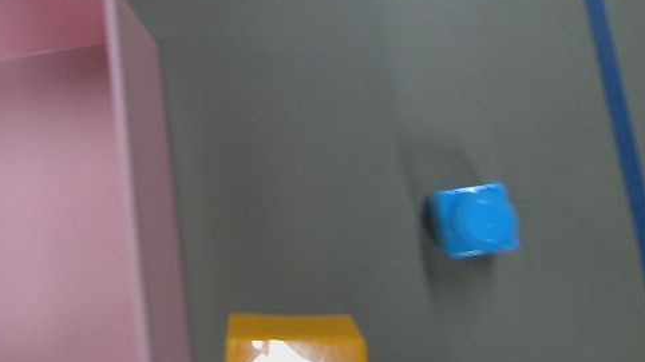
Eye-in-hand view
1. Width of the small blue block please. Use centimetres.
Roughly 3.0 cm.
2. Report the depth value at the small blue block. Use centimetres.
Roughly 27.7 cm.
